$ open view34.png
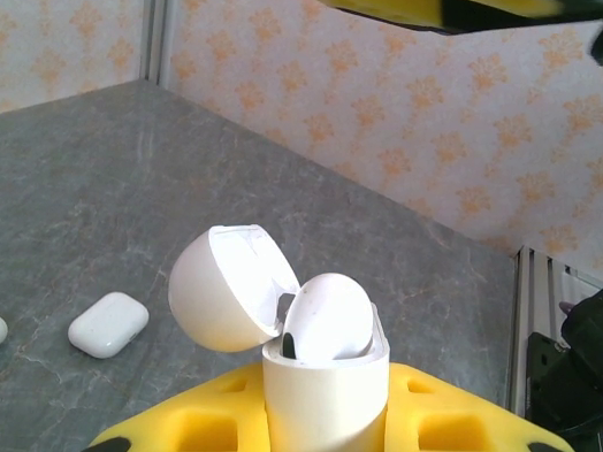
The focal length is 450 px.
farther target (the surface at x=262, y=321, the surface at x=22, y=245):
The surface at x=22, y=245.
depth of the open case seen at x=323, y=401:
6.6 cm.
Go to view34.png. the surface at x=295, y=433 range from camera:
6.8 cm.
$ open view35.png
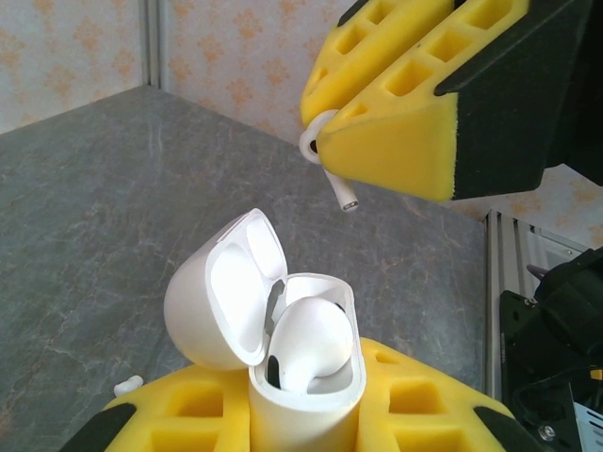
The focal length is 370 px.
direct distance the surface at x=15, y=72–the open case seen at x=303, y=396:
68.4 cm.
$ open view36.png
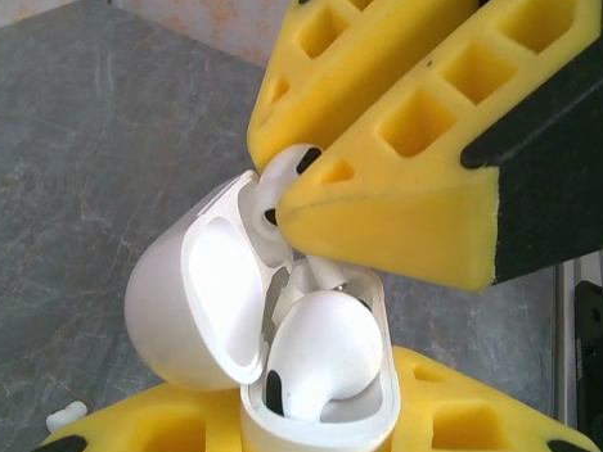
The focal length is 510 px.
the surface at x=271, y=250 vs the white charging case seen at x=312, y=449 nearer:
The white charging case seen at x=312, y=449.
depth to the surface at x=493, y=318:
45.0 cm.
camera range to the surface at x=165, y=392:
7.3 cm.
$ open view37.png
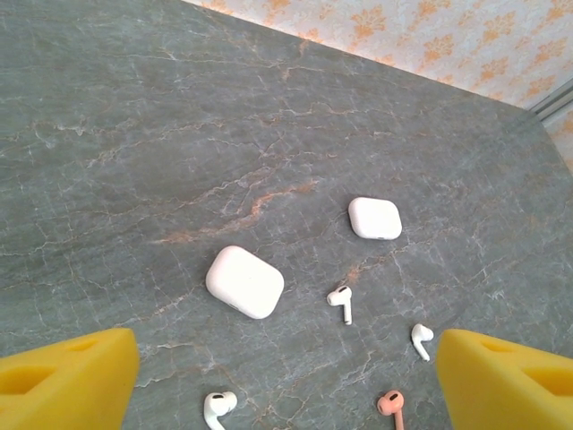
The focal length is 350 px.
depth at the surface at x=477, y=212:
47.5 cm.
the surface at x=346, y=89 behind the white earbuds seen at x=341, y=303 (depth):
16.7 cm.
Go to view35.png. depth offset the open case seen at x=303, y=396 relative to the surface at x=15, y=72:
-48.0 cm.
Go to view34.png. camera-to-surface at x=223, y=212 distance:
56.9 cm.
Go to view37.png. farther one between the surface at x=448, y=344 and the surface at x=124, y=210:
The surface at x=124, y=210.
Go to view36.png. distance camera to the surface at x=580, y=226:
9.2 cm.
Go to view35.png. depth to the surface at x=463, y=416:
5.8 cm.
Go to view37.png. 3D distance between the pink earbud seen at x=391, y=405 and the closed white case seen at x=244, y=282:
15.7 cm.
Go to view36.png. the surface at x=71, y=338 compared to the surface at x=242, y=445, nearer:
The surface at x=242, y=445.
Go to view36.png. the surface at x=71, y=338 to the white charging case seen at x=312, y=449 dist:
33.7 cm.
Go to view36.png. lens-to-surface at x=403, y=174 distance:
7.7 cm.
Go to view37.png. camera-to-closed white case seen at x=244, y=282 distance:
27.0 cm.
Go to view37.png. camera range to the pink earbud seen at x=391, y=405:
28.4 cm.
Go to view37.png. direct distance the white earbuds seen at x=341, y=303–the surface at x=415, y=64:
47.7 cm.
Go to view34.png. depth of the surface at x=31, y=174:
52.7 cm.
